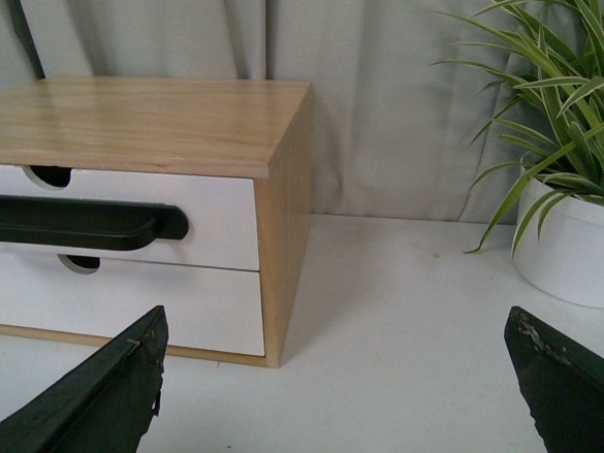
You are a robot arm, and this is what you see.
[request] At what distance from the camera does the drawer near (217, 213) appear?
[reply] 11.9 inches
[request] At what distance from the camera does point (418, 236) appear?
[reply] 23.4 inches
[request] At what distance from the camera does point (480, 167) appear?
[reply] 22.1 inches
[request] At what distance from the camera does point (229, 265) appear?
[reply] 12.9 inches
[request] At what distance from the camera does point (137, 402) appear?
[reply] 3.4 inches
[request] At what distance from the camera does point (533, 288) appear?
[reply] 19.8 inches
